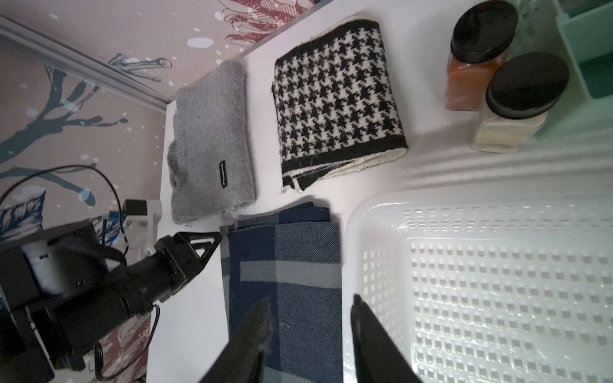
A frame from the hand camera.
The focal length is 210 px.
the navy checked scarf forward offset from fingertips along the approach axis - 0.208 meters
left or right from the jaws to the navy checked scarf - left
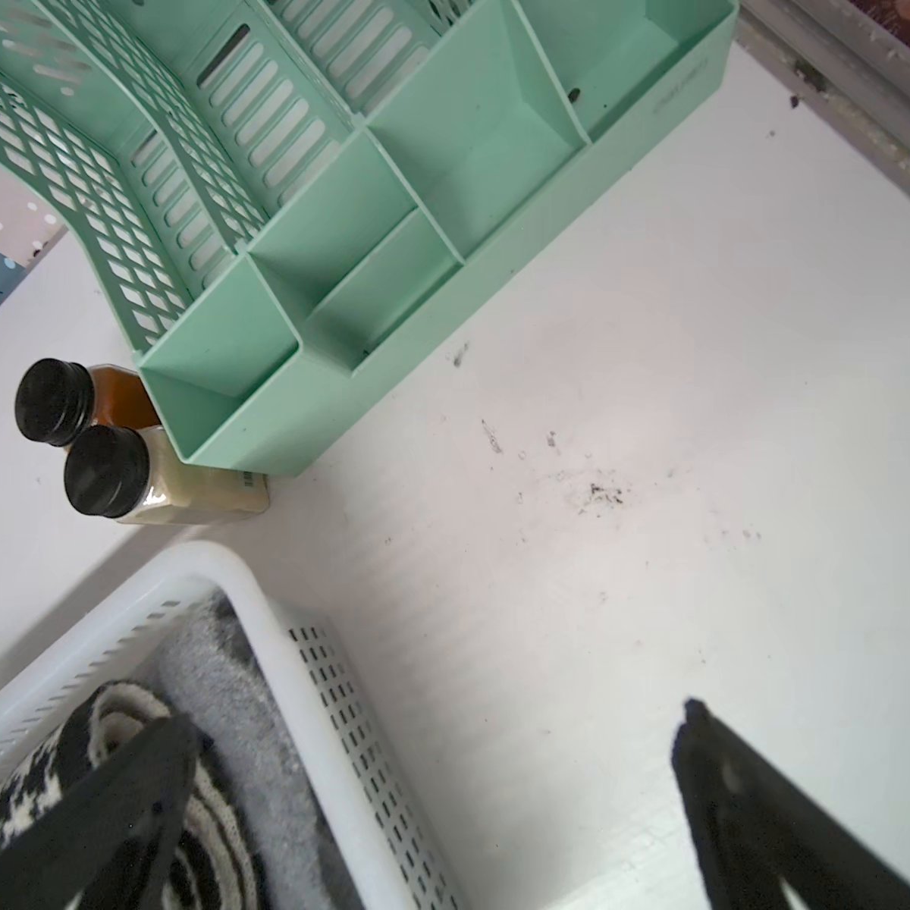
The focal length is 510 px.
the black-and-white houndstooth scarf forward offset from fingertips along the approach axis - 0.064 meters
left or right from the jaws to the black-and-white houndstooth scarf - left
